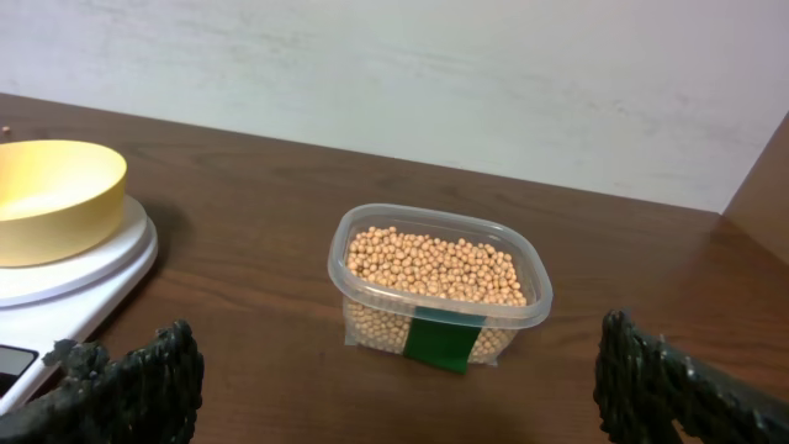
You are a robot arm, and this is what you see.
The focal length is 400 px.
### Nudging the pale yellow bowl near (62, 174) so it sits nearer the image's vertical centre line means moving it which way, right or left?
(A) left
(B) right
B

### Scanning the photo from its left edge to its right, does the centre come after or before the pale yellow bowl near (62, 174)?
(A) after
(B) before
A

